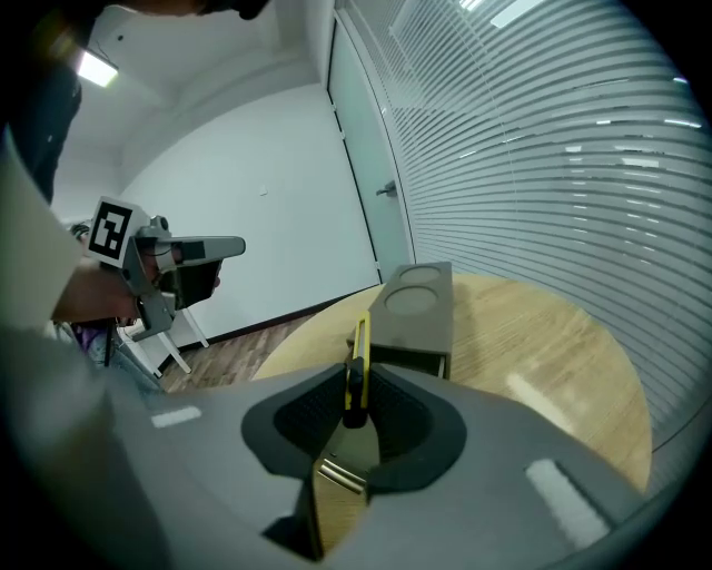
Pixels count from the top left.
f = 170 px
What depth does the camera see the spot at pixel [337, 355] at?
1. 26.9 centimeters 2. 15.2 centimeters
1
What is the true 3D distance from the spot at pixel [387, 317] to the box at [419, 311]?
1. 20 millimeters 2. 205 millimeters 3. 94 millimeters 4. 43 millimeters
4
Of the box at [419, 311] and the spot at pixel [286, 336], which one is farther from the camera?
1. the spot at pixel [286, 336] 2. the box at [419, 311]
1
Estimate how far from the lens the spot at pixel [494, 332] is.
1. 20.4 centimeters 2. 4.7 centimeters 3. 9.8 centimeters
1
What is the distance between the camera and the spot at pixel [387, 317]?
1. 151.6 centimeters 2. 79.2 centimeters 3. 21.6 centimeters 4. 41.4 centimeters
3
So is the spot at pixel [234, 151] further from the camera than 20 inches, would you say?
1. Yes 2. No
1
